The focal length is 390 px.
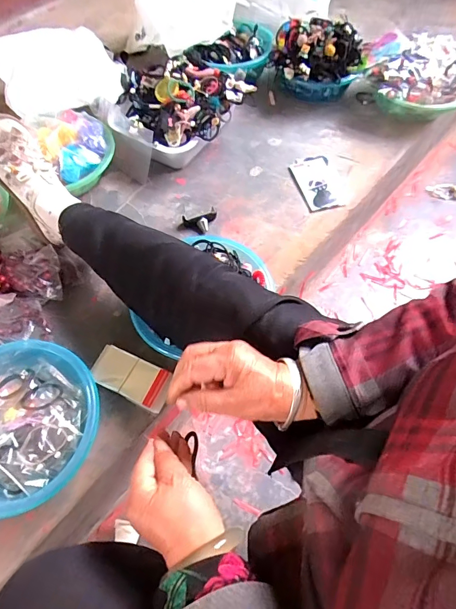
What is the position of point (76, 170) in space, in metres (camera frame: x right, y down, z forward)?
(-0.297, -0.261, 0.750)

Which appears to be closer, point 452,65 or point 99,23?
point 452,65

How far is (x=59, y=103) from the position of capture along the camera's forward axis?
91.4 cm

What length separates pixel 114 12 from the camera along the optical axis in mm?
1227

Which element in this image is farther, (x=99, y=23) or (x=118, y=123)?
(x=99, y=23)

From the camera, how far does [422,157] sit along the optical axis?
1088 millimetres

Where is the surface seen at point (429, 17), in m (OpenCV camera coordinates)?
(0.623, -0.890, 1.229)

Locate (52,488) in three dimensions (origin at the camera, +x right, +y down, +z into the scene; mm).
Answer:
(-221, 230, 491)

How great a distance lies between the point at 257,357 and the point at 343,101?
0.844m

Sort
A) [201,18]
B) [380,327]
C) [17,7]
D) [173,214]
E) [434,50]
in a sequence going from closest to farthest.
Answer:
[380,327]
[173,214]
[434,50]
[201,18]
[17,7]

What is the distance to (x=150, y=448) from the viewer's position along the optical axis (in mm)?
371

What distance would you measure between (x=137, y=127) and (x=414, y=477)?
0.767 m

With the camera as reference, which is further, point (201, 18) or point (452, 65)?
point (201, 18)

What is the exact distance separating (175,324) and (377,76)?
0.750 metres

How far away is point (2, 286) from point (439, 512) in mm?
692

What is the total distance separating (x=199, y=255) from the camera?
0.538 m

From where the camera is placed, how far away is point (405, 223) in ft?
3.402

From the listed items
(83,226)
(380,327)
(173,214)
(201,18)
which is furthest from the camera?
(201,18)

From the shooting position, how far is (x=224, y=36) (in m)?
0.991

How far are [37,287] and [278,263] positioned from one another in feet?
1.409

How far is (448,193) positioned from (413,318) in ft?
2.984

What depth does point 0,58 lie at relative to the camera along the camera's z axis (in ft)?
2.902

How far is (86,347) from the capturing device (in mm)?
664
